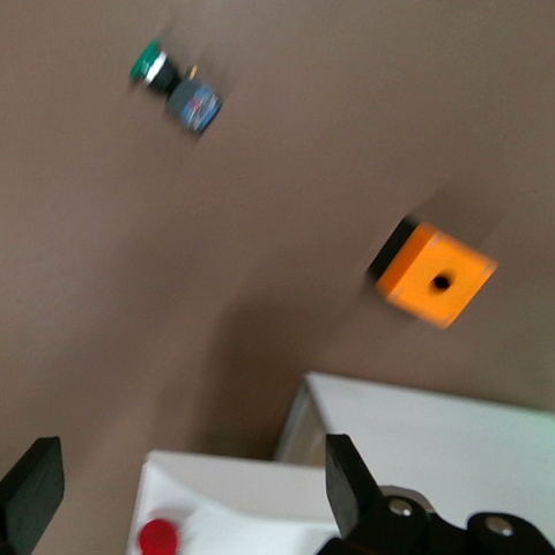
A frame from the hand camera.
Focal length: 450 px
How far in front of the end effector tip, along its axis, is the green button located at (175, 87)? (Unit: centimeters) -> ~24.3 centimeters
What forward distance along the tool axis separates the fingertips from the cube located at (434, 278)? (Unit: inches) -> ~11.2 inches
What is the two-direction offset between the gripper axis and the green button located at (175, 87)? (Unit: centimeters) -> left: 2.8 centimeters / up: 19.8 centimeters
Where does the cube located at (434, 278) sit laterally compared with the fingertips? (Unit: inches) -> right: 8.8 inches
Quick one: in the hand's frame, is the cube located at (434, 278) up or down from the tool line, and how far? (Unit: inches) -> up: 1.1 inches
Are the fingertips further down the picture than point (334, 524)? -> no
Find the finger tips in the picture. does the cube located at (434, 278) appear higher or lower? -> higher
